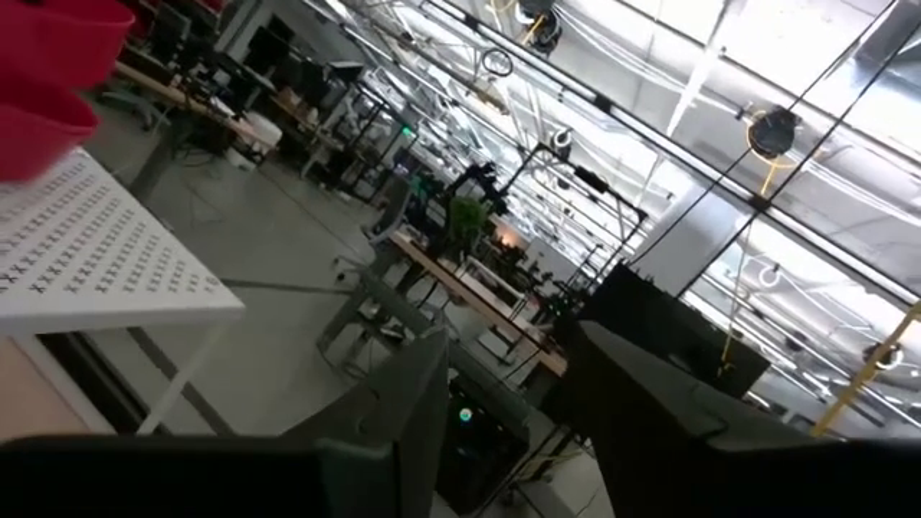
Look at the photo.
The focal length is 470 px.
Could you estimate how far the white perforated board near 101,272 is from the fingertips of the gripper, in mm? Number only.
278
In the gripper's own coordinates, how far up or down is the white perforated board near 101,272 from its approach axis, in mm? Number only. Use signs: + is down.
46
